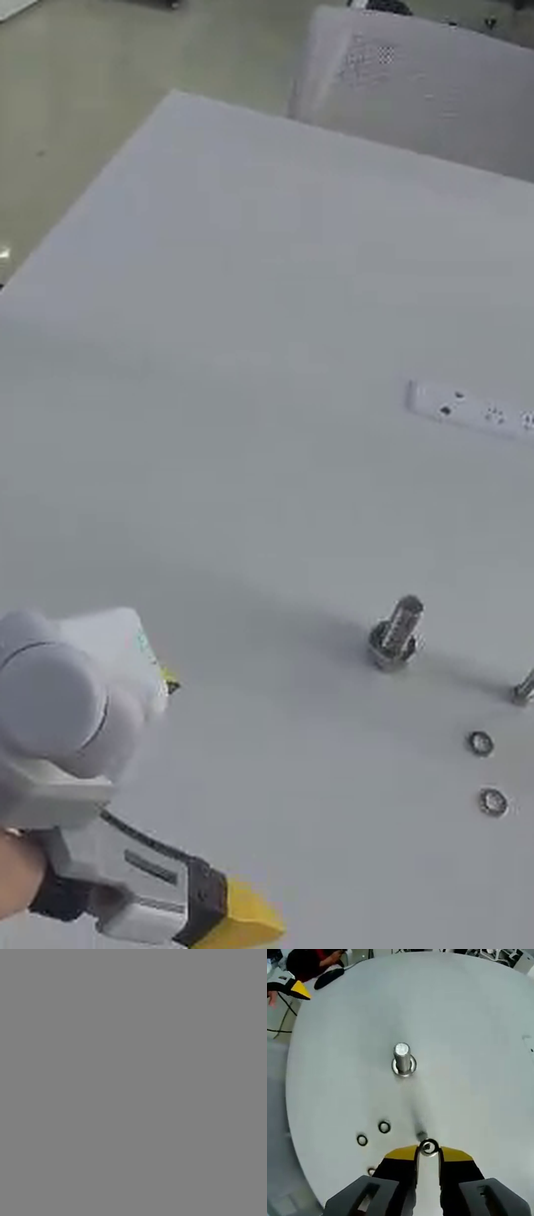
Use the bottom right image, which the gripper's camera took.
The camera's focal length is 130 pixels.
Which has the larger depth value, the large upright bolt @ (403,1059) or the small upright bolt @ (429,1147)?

The large upright bolt

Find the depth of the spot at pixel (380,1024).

23.2 cm

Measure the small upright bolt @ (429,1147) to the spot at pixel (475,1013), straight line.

27.5 cm

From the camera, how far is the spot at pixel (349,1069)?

21.7 cm

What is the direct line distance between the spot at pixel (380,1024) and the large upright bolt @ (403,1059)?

12.2 cm

